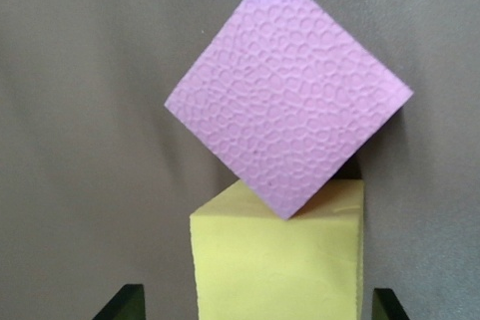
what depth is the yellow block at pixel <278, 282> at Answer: 14.4 cm.
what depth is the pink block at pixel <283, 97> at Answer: 12.6 cm.
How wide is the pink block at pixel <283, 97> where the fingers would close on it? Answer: 5.9 cm.
